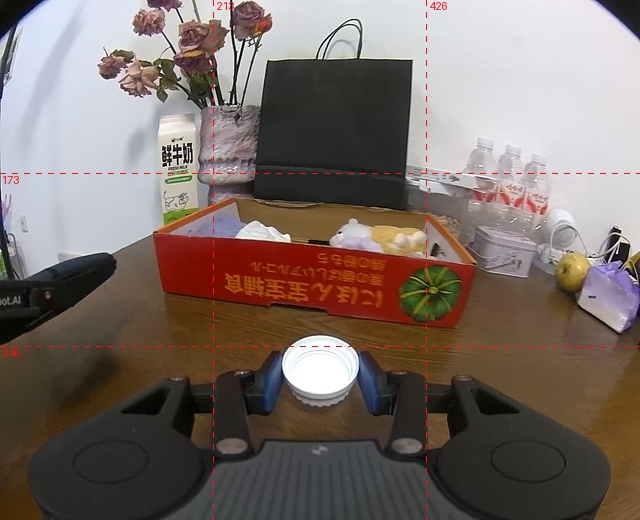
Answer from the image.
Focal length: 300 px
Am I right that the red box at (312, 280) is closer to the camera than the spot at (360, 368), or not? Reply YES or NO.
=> NO
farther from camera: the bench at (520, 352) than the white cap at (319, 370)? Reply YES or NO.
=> YES
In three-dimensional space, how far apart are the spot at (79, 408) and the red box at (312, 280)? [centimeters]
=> 22.8 cm
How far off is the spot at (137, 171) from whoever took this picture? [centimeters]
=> 64.5 cm
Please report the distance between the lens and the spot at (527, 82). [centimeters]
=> 37.8 cm
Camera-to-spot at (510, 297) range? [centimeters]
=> 35.3 cm
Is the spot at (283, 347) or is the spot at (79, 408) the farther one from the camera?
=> the spot at (283, 347)
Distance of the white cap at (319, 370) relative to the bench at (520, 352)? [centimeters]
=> 23.0 cm
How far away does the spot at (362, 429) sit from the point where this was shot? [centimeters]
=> 16.9 cm
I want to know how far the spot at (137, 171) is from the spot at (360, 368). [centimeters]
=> 80.7 cm
